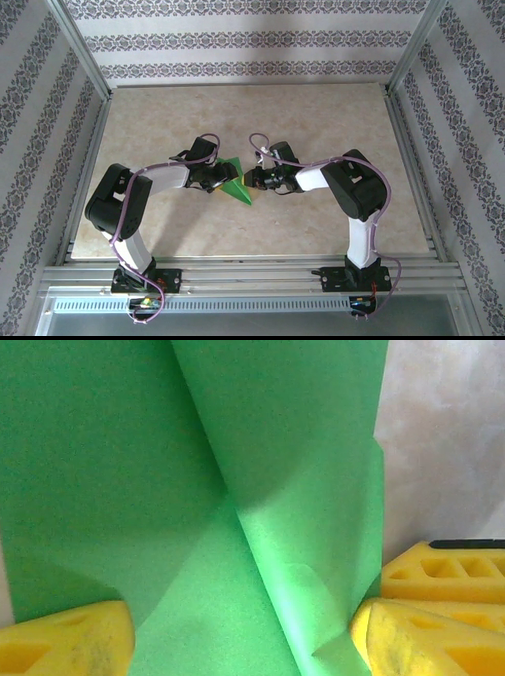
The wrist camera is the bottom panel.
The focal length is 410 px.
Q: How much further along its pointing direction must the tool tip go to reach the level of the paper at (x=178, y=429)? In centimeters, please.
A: 1.2 cm
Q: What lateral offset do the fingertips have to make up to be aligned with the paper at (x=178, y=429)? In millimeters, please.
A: left 15 mm
